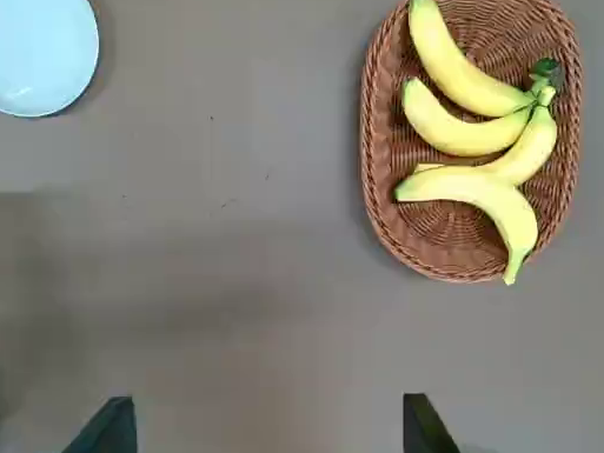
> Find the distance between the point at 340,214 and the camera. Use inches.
23.5 in or so.
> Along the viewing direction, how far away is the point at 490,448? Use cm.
It's roughly 64.1 cm from the lens.
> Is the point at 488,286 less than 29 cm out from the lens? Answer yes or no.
no
